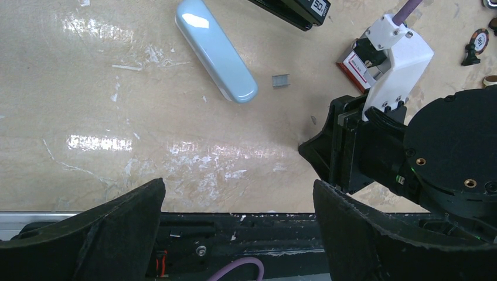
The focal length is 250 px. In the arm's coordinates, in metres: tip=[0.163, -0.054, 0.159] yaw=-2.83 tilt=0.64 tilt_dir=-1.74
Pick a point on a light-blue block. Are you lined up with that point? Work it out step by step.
Light-blue block: at (216, 50)
Where the gripper would land if lowered vertically: (199, 127)
Gap right in the picture ≈ 0.011 m
Gap up in the picture ≈ 0.080 m
Picture right, in the arm's axes = (cos(yaw), sin(yaw)) = (cos(-2.83), sin(-2.83)) = (-0.952, -0.307)
Picture up, in the arm's axes = (-sin(yaw), cos(yaw)) = (0.307, -0.952)
Move = gap right × picture right + gap up × picture up = 0.011 × (-0.952, -0.307) + 0.080 × (0.307, -0.952) = (0.014, -0.080) m
Target = tip + move = (0.163, -0.054) + (0.014, -0.080) = (0.177, -0.134) m
Distance to move = √(0.014² + (-0.080)²) = 0.081 m
Lined up (within 0.02 m)? 0.081 ≥ 0.02, so no
